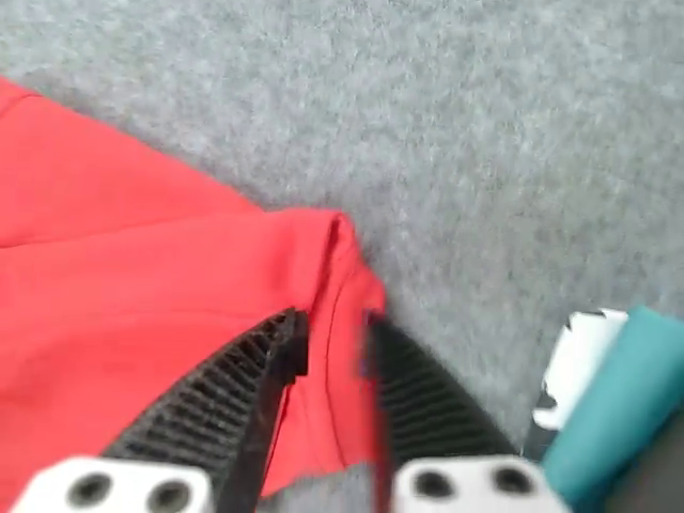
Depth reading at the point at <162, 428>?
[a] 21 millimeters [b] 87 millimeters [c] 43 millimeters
b
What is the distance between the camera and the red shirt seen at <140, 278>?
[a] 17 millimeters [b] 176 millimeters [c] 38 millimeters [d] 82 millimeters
b
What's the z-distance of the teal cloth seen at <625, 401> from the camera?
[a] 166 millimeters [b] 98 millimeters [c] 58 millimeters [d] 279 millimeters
a
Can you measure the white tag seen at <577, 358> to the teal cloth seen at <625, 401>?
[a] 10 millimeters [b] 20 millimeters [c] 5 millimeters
b
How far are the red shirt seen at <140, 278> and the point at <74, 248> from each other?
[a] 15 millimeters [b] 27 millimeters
b
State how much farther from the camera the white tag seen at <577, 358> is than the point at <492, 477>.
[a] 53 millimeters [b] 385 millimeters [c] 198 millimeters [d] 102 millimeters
d
